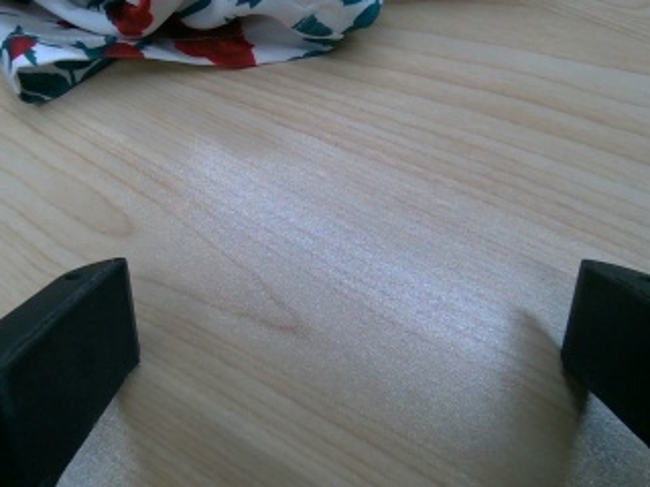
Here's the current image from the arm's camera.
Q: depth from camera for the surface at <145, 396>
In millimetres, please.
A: 90 mm
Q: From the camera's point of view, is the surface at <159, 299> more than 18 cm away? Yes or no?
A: no
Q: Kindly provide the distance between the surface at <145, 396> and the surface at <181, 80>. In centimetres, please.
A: 9.1 cm
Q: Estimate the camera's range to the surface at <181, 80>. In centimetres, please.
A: 13.1 cm
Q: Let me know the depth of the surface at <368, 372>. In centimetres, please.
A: 9.3 cm
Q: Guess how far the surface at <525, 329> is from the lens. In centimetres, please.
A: 9.9 cm
